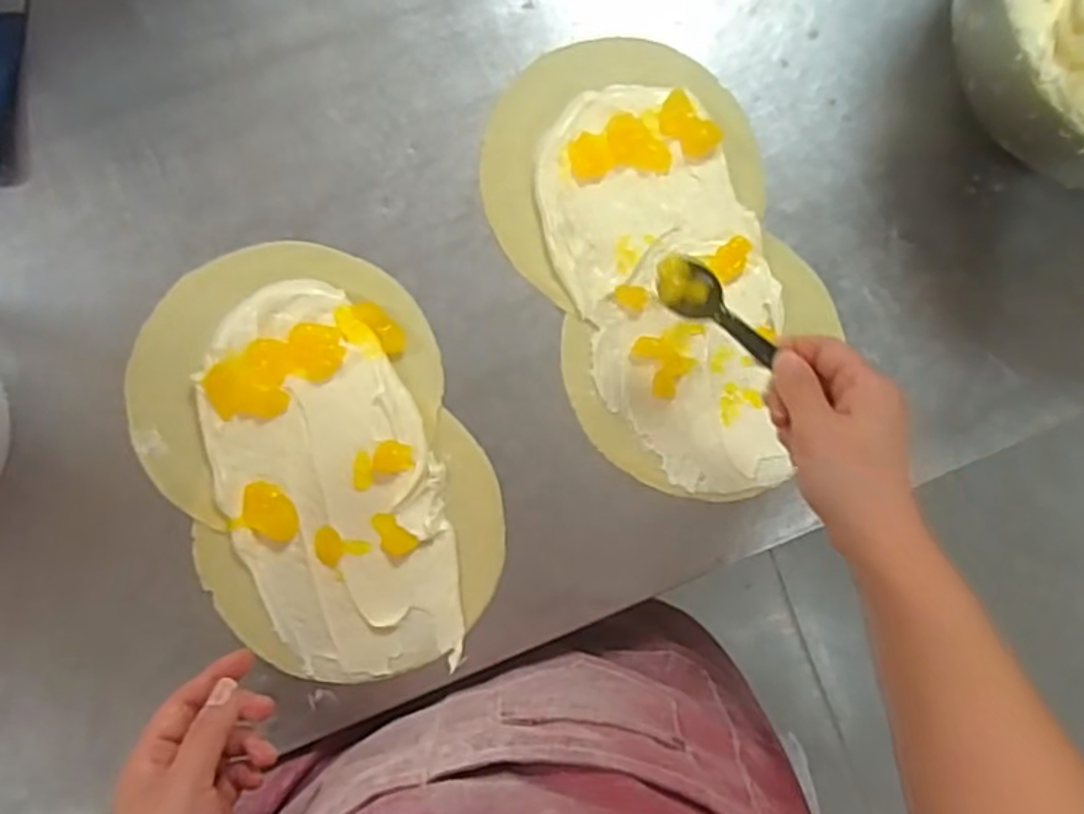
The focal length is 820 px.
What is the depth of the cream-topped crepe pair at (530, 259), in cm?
51.7
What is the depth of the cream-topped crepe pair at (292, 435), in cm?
49.1
